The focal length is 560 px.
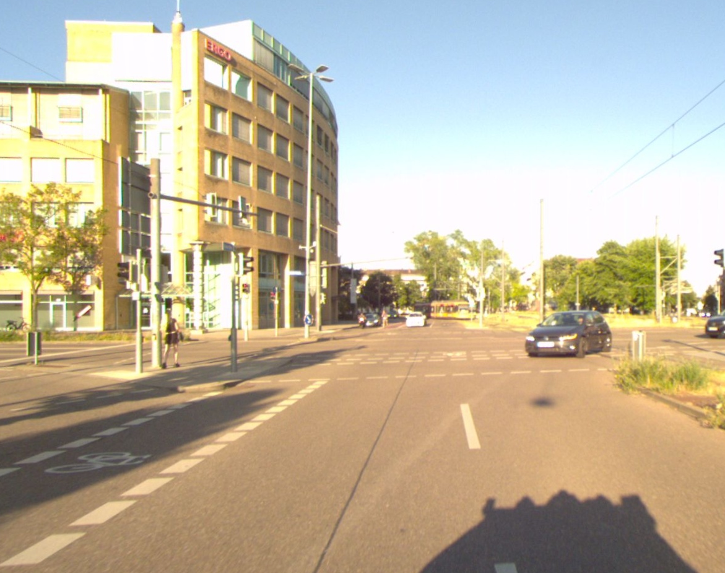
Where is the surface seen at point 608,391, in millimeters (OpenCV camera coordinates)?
(4870, 2048, 10164)

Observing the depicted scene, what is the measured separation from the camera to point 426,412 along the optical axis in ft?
30.2

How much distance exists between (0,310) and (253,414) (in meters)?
54.4

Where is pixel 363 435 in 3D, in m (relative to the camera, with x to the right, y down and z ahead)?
(0.12, 2.06, 7.86)

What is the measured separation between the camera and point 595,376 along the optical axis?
12469mm

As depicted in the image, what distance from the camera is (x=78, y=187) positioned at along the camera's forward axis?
2022 inches

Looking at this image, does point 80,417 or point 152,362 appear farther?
point 152,362

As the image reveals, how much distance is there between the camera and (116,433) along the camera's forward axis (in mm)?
9423

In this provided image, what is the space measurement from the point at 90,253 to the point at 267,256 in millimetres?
15468

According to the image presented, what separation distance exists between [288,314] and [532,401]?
45.8 meters

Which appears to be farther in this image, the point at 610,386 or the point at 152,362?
the point at 152,362

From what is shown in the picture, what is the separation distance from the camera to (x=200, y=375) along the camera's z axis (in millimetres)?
16925

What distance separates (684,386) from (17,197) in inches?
1828

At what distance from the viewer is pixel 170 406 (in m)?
11.8

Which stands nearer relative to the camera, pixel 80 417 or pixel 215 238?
pixel 80 417

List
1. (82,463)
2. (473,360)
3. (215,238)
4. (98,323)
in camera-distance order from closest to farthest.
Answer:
(82,463) → (473,360) → (215,238) → (98,323)

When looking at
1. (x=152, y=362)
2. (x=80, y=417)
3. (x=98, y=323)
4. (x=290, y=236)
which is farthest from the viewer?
(x=290, y=236)

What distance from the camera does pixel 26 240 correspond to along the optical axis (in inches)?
2045

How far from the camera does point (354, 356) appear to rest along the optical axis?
840 inches

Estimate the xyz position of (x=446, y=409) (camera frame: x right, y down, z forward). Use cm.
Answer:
(152, 209, 933)

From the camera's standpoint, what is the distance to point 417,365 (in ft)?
56.0

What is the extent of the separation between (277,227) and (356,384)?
133 feet

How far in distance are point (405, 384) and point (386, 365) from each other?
4.18 metres
